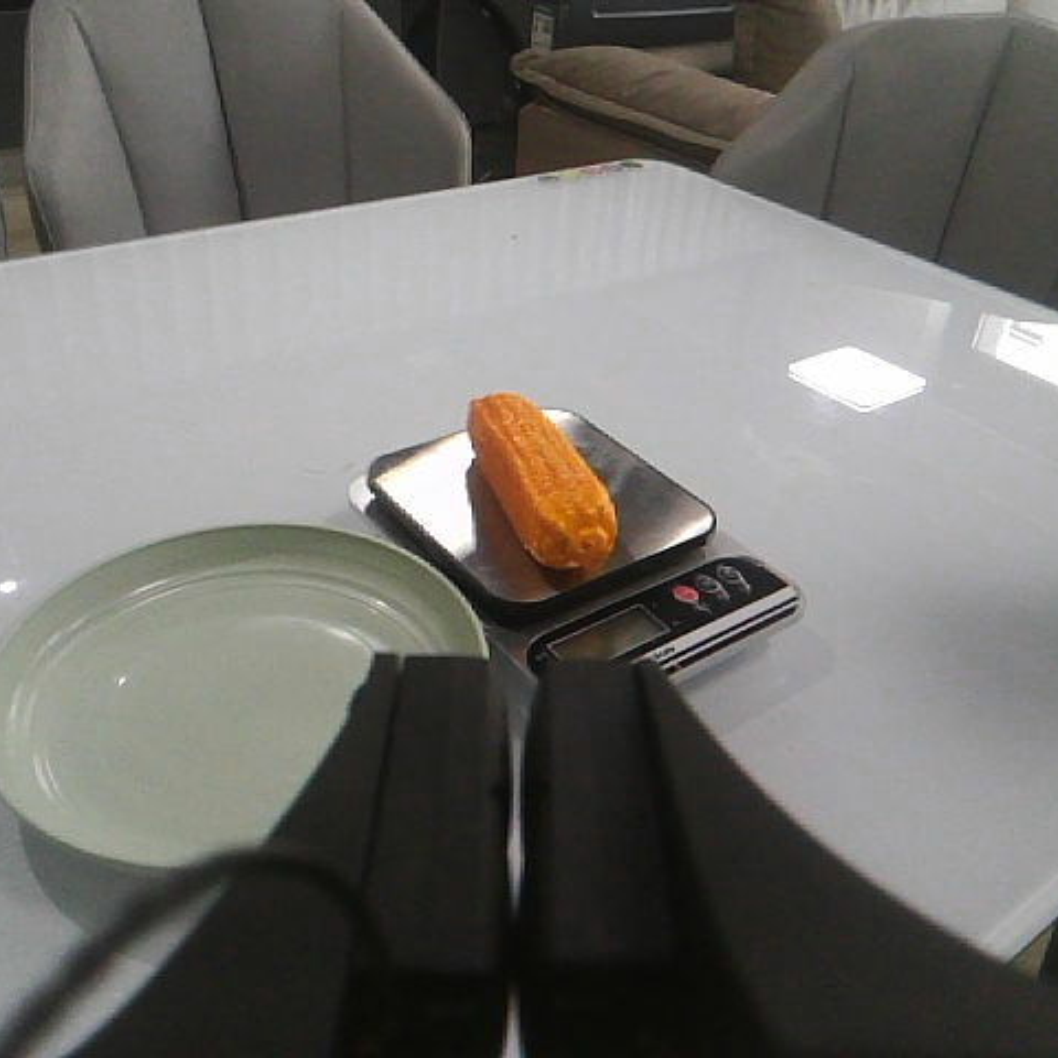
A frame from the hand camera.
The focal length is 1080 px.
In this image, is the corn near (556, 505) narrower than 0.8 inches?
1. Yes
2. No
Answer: 2. No
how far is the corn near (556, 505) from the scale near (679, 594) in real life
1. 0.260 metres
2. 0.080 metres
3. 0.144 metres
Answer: 2. 0.080 metres
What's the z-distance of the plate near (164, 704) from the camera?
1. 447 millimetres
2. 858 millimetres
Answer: 1. 447 millimetres
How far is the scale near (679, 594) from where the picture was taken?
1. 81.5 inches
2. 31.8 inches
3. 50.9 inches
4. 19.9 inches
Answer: 4. 19.9 inches
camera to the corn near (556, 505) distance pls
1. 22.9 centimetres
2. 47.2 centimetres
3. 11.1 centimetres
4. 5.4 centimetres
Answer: 2. 47.2 centimetres
